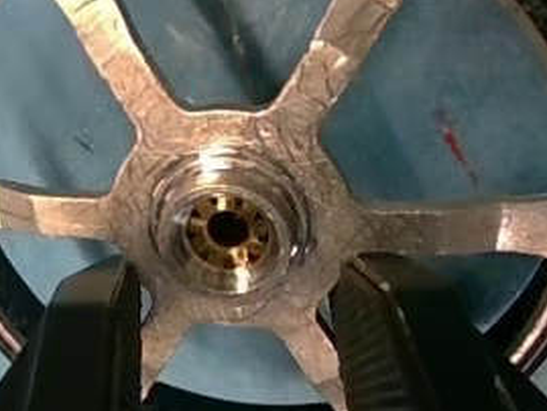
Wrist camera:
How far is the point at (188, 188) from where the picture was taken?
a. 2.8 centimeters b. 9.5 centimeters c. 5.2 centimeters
b.
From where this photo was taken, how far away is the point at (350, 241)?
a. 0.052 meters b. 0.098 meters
b.
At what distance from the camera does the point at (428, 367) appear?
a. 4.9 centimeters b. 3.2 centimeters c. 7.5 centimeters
c.
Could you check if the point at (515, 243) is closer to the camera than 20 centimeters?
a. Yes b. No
a.
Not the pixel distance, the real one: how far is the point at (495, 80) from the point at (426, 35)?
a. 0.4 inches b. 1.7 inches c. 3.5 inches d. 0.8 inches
a.
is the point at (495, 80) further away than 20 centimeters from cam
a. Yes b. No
b.
